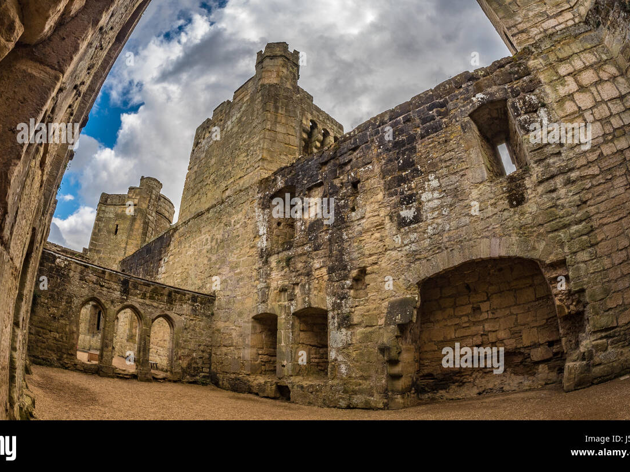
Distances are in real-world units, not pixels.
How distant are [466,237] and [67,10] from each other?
20.1 feet

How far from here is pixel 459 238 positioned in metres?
6.88

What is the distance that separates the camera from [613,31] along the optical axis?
6.30 m

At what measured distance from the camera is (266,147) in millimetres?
11971

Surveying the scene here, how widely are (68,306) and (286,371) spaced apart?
4671 mm

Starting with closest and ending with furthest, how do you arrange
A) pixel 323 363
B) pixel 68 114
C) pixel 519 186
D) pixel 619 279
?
1. pixel 68 114
2. pixel 619 279
3. pixel 519 186
4. pixel 323 363

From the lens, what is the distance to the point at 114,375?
861 centimetres

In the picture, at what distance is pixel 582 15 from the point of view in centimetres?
769

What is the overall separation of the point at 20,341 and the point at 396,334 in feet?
17.3

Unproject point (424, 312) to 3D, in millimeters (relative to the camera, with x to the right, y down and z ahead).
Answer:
(2035, 1430, 7844)

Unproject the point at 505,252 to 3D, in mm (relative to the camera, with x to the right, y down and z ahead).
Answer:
(2859, 242, 6352)

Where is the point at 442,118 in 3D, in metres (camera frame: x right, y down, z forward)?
(2.34, -2.15, 7.72)

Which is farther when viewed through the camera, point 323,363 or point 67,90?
point 323,363

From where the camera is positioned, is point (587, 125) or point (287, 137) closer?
point (587, 125)

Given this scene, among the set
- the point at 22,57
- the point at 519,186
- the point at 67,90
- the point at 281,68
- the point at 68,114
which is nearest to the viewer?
the point at 22,57

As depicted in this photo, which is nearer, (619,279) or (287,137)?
(619,279)

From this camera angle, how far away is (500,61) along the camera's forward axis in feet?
24.0

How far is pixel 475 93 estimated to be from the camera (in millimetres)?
7386

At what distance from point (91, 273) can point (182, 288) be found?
3088 mm

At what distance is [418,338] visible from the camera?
7562 millimetres

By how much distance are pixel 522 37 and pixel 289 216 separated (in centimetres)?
619

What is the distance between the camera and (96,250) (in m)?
20.3

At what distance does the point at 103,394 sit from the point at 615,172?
8.34 m
